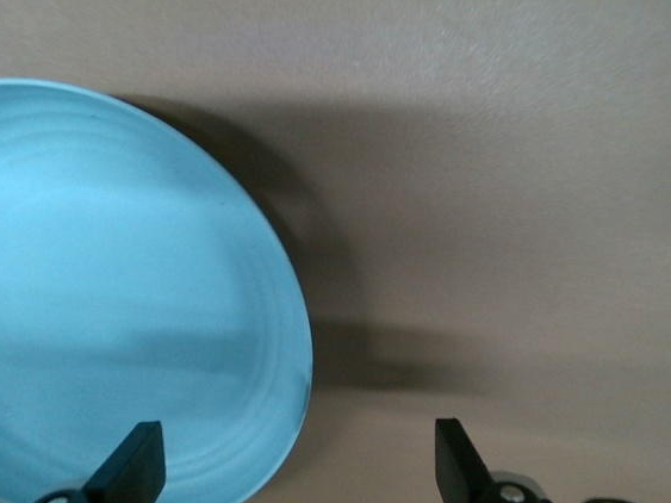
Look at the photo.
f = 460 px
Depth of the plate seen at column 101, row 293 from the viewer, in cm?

Around 20 cm.

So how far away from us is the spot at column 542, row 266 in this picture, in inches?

The spot at column 542, row 266 sits about 7 in away.

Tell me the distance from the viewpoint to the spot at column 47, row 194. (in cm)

About 19 cm from the camera.

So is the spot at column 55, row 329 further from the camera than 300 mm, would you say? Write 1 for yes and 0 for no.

0

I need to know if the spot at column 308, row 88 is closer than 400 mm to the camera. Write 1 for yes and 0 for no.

1

